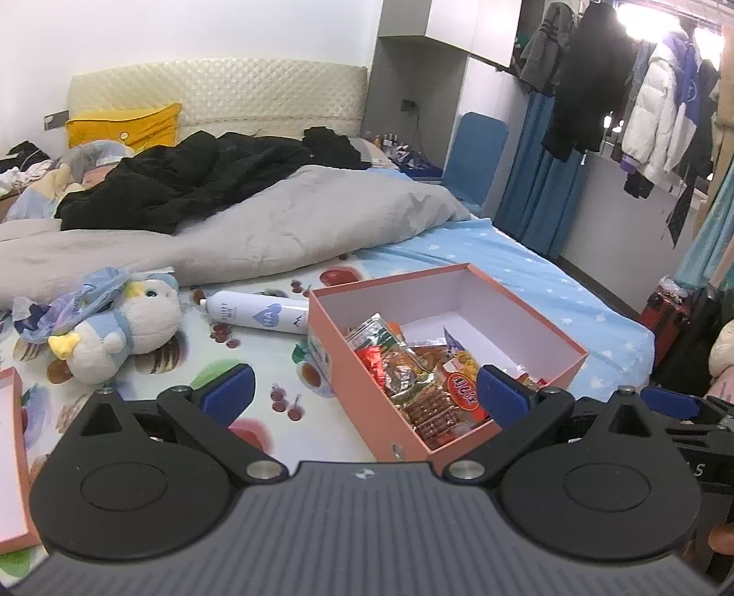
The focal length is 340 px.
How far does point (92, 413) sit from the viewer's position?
6.7 cm

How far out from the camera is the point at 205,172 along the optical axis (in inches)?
32.65

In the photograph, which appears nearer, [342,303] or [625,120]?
[342,303]

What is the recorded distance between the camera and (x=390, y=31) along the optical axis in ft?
5.426

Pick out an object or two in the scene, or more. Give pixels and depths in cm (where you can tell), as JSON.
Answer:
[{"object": "open salmon-pink box", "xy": [367, 394], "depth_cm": 39.0}, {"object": "plush duck", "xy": [124, 330], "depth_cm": 41.8}, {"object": "grey duvet", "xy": [275, 225], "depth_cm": 76.6}, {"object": "white bottle", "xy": [257, 312], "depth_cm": 55.8}, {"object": "box lid", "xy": [12, 459]}]

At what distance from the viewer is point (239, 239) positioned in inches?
27.36

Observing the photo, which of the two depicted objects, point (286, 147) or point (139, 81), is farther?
point (139, 81)

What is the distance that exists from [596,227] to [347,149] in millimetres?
1826

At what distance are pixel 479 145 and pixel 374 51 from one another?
89.7cm

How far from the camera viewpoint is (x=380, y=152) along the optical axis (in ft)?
5.788

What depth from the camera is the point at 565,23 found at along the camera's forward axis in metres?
1.054

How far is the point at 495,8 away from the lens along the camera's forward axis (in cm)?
148.5

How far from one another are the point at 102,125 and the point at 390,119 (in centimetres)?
178.9

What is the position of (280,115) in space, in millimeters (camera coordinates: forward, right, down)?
(1766, -492, -989)

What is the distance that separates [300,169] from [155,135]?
1.017m

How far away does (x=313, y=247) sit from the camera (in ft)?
2.421

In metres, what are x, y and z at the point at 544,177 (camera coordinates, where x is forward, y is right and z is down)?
(2.204, 1.310, -0.810)

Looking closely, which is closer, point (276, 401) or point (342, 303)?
point (276, 401)
